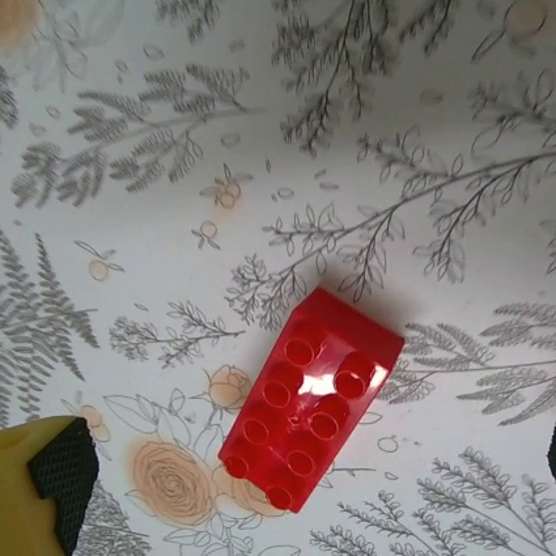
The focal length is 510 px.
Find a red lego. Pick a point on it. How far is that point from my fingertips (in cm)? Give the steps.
Where the fingertips would meet: pixel (323, 436), depth: about 9.3 cm
Red lego: pixel (310, 399), depth: about 14.6 cm
Ahead = object depth - fingertip depth = 14.6 - 9.3 = 5.3 cm
Right of the fingertips: about -0.3 cm
Down from the fingertips: about 1.0 cm
Distance = sqrt(ahead^2 + right^2 + down^2) = sqrt(5.3^2 + (-0.3)^2 + 1.0^2) = 5.4 cm
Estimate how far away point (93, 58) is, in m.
0.166
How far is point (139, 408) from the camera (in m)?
0.199
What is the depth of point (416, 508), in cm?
16.6
